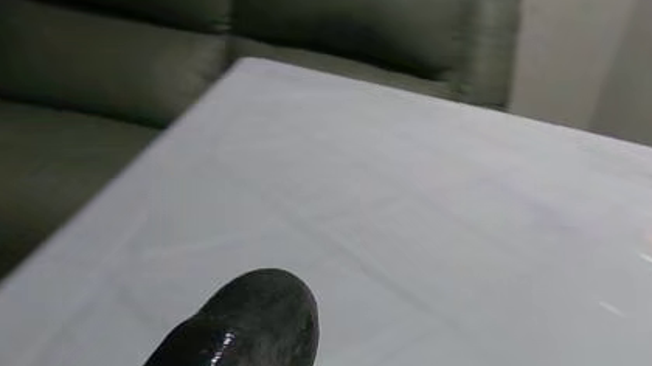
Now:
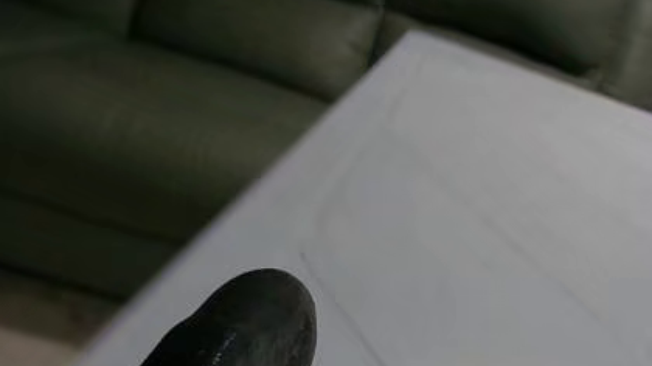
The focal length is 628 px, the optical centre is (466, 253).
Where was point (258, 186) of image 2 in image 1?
[68, 227]
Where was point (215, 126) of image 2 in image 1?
[58, 173]
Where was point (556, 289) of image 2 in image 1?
[369, 280]
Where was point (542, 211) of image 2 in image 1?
[365, 213]
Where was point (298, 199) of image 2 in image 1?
[111, 233]
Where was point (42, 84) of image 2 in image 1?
out of view
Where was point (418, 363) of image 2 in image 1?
hidden
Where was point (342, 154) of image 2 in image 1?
[161, 185]
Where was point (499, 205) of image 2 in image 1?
[321, 213]
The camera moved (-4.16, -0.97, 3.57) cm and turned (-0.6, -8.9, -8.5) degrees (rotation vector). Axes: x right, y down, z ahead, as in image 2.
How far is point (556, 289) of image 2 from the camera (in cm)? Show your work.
Match in image 1: (369, 280)
Lens distortion: small
With the camera's turn undone = (369, 280) rotated by (0.6, 8.9, 8.5) degrees = (465, 266)
Disparity in x = 465 - 556 = -91 px
Pixels from centre = 465 - 466 = -1 px
Depth = (focal length * move right - pixels from centre * move ahead) / disparity = (628 * (-4.16) - (-1) * 3.57) / (-91) = (-2612.48 - (-3.57)) / (-91) = -2608.91 / (-91) = 28.7 cm
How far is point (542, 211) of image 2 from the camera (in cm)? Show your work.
Match in image 1: (365, 213)
Lens distortion: small
With the camera's turn undone = (365, 213) rotated by (0.6, 8.9, 8.5) degrees = (470, 200)
Disparity in x = 470 - 542 = -72 px
Pixels from centre = 470 - 466 = 4 px
Depth = (focal length * move right - pixels from centre * move ahead) / disparity = (628 * (-4.16) - 4 * 3.57) / (-72) = (-2612.48 - 14.28) / (-72) = -2626.76 / (-72) = 36.5 cm
